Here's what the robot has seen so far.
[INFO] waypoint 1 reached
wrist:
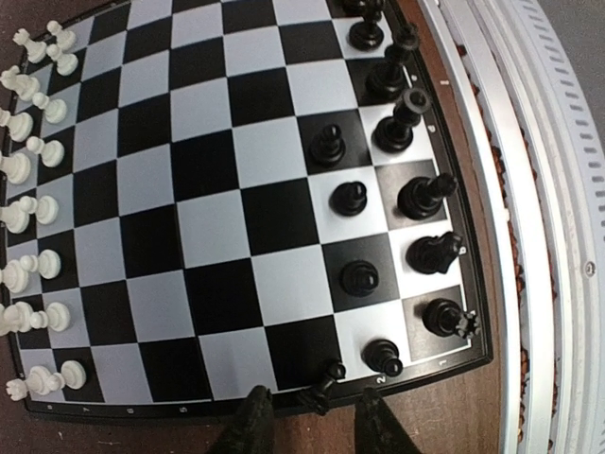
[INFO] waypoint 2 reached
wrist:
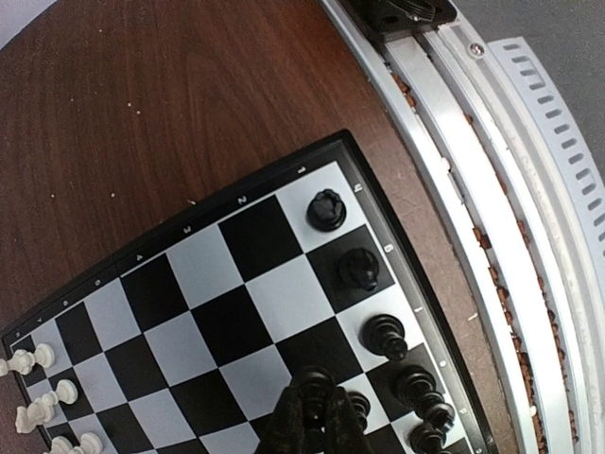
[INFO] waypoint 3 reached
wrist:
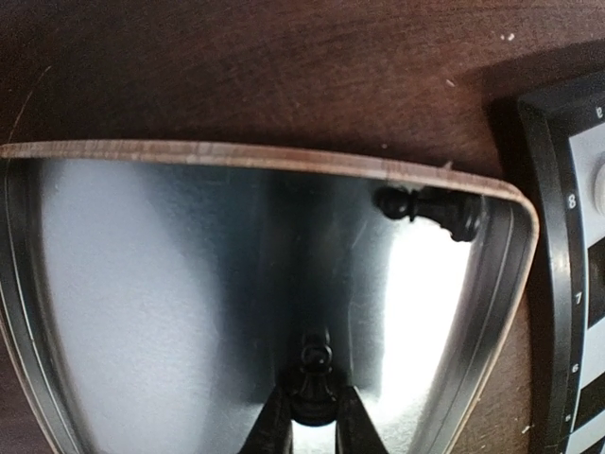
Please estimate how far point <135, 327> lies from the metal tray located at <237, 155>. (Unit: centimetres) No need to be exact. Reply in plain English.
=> Roughly 7 centimeters.
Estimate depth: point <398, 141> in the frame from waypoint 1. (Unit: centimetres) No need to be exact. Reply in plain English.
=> 14 centimeters or so.
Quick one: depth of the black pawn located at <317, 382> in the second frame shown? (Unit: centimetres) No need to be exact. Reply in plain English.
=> Approximately 9 centimeters.
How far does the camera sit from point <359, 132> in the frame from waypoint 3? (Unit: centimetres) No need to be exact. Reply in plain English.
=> It's about 8 centimeters away.
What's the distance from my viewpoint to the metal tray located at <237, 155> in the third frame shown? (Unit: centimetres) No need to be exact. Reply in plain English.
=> I'd estimate 7 centimeters.
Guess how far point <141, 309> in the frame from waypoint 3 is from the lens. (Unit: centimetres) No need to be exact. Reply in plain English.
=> It's 9 centimeters away.
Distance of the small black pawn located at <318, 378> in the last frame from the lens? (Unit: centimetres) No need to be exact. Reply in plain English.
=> It's about 9 centimeters away.
